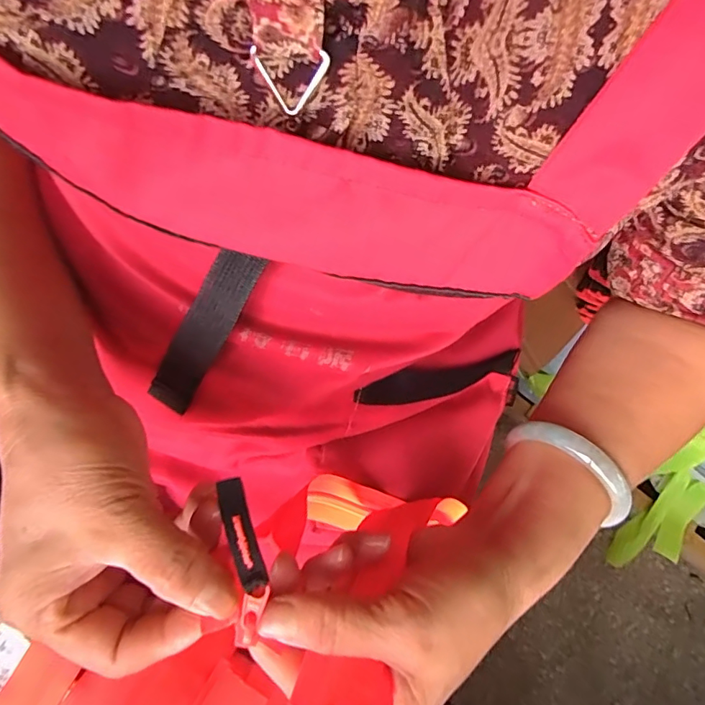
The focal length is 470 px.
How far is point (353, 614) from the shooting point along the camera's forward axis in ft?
0.604

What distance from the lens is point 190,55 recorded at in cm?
15.2

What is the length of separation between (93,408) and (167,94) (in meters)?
0.127

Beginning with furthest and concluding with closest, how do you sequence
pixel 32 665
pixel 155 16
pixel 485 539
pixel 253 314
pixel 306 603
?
pixel 32 665
pixel 253 314
pixel 485 539
pixel 306 603
pixel 155 16

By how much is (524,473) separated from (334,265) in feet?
0.515

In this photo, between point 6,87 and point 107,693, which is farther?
point 107,693

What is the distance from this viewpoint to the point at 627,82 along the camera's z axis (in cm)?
14.4

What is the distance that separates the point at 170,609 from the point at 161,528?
0.041 meters

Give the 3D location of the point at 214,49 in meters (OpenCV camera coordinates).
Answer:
(-0.044, -0.098, 0.152)

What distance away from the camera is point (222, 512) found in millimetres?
201

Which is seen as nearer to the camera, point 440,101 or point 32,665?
point 440,101

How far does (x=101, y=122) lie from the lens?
15.1 cm

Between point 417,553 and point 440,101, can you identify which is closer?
point 440,101

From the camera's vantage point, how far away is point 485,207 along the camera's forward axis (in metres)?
0.172

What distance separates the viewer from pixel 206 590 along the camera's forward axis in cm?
18.7

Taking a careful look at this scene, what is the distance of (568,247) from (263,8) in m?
0.133

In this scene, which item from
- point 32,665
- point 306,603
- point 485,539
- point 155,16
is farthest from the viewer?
point 32,665

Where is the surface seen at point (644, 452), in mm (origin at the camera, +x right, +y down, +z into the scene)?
(155, 53, 250)

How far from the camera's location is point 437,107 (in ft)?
0.522

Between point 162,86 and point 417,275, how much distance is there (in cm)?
11.4

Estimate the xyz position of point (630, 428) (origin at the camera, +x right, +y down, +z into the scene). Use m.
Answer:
(0.147, 0.040, 0.249)

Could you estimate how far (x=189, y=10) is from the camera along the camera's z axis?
14.3 centimetres

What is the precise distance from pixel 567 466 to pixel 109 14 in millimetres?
265
